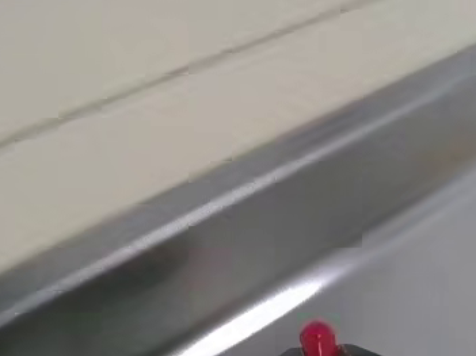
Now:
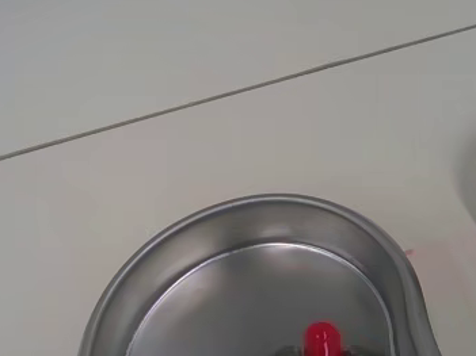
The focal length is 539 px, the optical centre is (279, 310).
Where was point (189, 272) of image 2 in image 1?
out of view
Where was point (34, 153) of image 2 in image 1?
out of view
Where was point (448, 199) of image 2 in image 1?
out of view
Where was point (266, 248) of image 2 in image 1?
out of view
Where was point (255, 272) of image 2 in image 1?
out of view
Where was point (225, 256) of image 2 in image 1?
out of view
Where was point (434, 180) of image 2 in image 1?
out of view
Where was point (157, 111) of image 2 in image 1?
out of view
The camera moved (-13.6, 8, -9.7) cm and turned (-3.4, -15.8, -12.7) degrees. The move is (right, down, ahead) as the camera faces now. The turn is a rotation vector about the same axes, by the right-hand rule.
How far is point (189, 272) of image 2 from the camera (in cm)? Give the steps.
Match in image 1: out of view, so can't triangulate
Estimated depth: about 19.7 cm
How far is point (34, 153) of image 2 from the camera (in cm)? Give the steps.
Match in image 1: out of view, so can't triangulate
Estimated depth: about 26.3 cm
